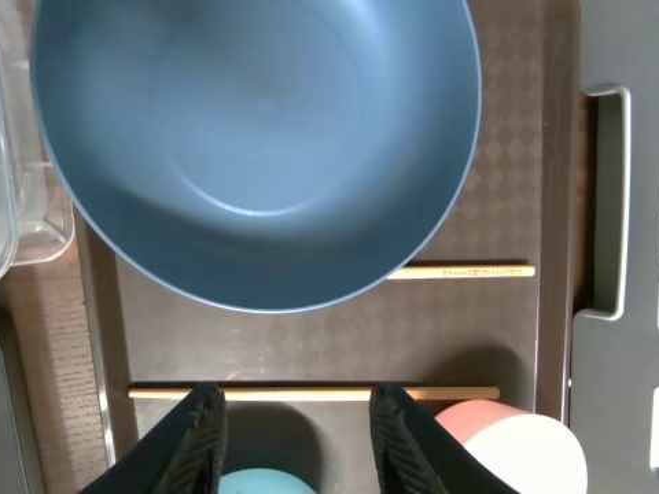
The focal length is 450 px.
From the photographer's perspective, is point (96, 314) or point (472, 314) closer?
point (96, 314)

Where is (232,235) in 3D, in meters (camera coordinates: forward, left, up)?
(0.236, 0.052, 0.006)

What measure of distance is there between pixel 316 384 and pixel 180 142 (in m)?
0.16

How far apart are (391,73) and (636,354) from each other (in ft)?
0.79

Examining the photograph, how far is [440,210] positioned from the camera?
23.2 cm

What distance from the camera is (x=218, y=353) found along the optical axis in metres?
0.25

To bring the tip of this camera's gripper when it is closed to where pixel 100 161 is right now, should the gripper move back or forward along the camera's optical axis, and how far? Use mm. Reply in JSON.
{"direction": "forward", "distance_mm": 103}

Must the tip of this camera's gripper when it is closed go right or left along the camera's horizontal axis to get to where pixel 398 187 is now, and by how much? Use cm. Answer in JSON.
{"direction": "right", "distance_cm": 4.6}

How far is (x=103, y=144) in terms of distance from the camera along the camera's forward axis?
0.20m

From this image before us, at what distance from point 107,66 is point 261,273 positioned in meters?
0.12

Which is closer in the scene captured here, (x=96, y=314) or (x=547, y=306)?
(x=96, y=314)

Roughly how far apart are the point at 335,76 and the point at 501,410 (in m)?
0.22

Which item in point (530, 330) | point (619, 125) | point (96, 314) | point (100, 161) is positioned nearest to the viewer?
point (100, 161)

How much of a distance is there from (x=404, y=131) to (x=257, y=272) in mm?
114

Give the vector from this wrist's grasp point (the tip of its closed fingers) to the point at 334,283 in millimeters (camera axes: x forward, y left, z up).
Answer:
(127, -10, 16)

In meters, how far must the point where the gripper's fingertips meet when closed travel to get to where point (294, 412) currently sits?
0.19

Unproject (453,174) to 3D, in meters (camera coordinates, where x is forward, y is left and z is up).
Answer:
(0.235, -0.063, 0.037)

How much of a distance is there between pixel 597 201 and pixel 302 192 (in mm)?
211

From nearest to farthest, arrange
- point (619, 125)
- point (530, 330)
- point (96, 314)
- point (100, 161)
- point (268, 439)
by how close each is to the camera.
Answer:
1. point (100, 161)
2. point (96, 314)
3. point (268, 439)
4. point (619, 125)
5. point (530, 330)

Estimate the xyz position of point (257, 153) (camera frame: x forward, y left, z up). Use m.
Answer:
(0.241, 0.040, 0.051)

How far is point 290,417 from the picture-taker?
0.27m

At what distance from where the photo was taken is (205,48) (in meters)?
0.23

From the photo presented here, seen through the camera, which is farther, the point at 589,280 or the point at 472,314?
the point at 589,280

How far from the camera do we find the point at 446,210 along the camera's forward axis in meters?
0.23

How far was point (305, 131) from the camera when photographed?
0.817 feet

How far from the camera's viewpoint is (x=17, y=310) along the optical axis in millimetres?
210

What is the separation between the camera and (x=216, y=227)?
23.4 cm
